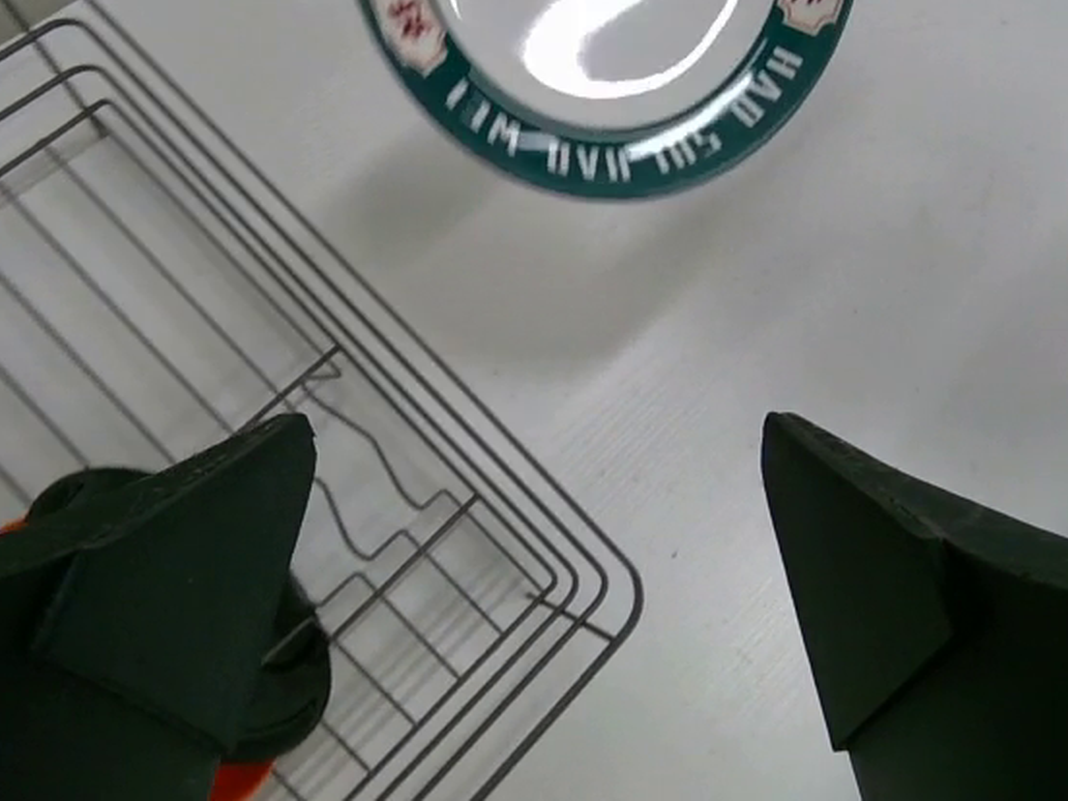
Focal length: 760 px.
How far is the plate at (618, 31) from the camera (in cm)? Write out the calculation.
Actual size ≈ 18.1 cm
Edge pixels: (376, 35), (838, 35)
Size in pixels = 838 − 376 = 462 px
Depth = focal length × actual size ÷ size in pixels = 760 × 18.1 ÷ 462 = 29.8 cm
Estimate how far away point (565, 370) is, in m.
0.45
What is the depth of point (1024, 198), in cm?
53.1
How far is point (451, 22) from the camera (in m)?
0.28
